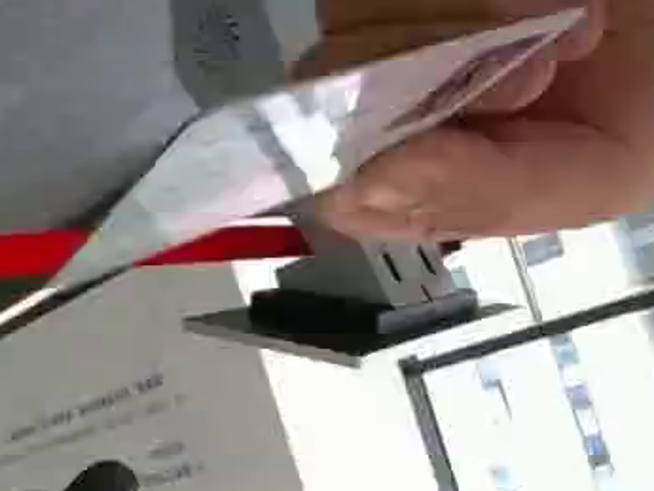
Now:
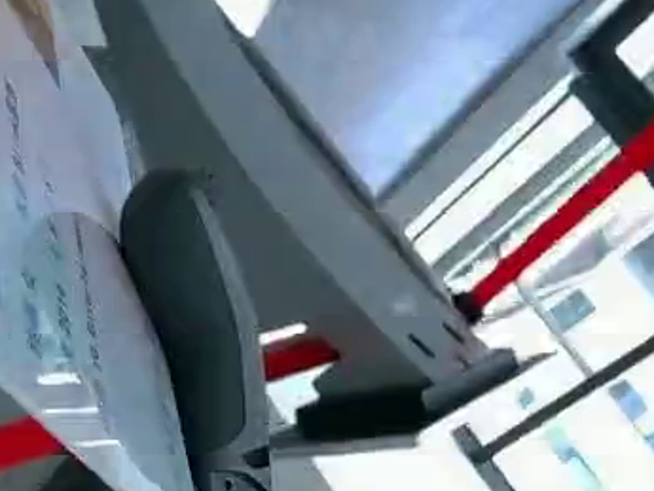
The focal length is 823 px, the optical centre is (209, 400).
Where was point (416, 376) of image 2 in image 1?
[378, 296]
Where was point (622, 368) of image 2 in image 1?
[571, 326]
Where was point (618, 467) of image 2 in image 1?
[533, 408]
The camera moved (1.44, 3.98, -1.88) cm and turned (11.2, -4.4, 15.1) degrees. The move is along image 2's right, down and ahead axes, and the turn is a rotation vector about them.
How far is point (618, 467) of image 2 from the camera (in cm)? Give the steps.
In image 1: (533, 408)
Lens distortion: small
Without the rotation = (533, 408) rotated by (-11.2, 4.4, -15.1) degrees = (624, 474)
Shift in y = 474 - 467 = 7 px, too small to triangulate
Depth ≈ 351.6 cm
